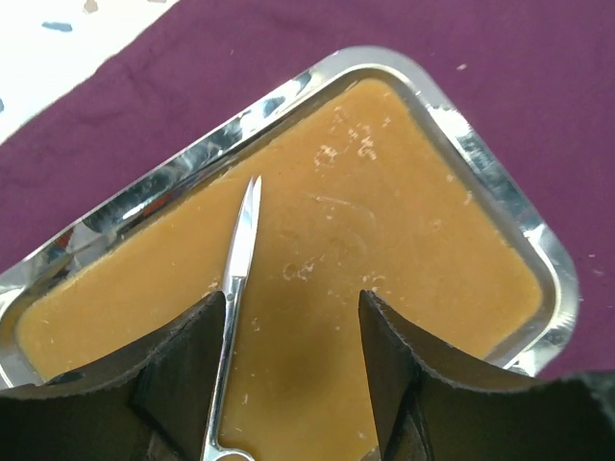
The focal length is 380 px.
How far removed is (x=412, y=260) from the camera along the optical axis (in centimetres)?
19.1

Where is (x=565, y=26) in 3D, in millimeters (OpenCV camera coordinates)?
(148, -122, 217)

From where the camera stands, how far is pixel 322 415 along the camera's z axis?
0.588 feet

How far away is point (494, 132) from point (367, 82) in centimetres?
7.6

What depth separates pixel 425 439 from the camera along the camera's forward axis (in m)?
0.07

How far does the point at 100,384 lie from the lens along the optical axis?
6.6cm

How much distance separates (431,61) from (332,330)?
0.511ft

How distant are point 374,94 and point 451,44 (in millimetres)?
57

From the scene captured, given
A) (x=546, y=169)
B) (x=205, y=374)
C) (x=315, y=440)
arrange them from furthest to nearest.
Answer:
1. (x=546, y=169)
2. (x=315, y=440)
3. (x=205, y=374)

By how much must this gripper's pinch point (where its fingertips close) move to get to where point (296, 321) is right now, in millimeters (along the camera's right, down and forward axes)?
(0, 18, 35)

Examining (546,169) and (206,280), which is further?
(546,169)

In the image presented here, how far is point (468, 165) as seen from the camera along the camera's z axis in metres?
0.20

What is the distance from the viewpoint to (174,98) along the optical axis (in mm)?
192

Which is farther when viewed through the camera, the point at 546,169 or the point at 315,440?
the point at 546,169

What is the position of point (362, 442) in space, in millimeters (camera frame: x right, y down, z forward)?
(24, 101, 179)

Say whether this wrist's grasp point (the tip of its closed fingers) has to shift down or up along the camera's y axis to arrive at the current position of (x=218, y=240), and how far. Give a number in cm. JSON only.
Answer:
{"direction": "up", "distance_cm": 2.1}

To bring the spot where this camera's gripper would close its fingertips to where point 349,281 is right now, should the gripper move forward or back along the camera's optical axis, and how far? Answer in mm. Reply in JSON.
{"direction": "forward", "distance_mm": 39}

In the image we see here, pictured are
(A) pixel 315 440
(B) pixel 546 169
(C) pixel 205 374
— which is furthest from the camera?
(B) pixel 546 169

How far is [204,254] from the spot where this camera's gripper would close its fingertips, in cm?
5.9

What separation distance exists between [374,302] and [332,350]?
67 millimetres

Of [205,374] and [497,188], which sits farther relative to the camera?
[497,188]

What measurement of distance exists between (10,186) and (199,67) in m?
0.11

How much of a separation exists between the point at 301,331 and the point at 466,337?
0.08 meters

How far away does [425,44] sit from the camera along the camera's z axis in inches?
8.19

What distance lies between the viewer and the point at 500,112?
0.21 m

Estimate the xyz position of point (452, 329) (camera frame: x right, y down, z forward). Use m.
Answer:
(0.070, 0.049, 0.189)

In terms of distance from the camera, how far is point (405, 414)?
80 millimetres
